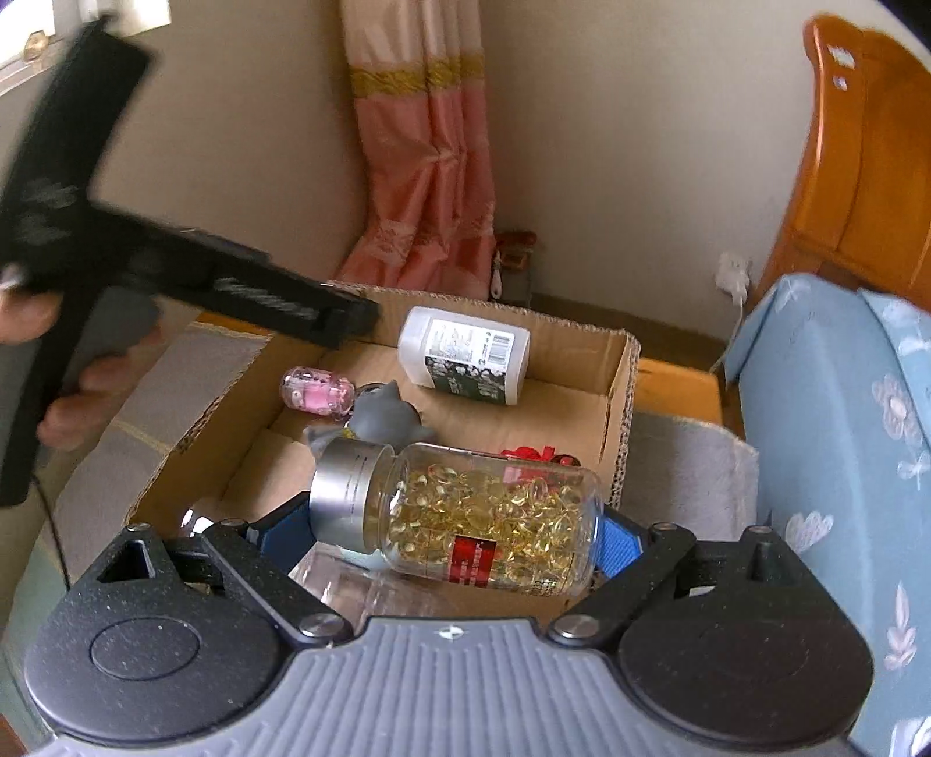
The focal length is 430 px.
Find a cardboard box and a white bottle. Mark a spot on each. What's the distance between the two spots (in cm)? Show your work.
Cardboard box: at (244, 461), depth ≈ 29.3 cm
White bottle: at (454, 353), depth ≈ 28.1 cm
Difference in the image plane ≈ 17.3 cm
Depth difference = 29.3 − 28.1 = 1.2 cm
Total distance = √(difference in the image plane² + depth difference²) = √(17.3² + 1.2²) = 17.3 cm
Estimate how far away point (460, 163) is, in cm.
71.8
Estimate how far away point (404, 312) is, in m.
0.34
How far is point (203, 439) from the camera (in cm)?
25.0
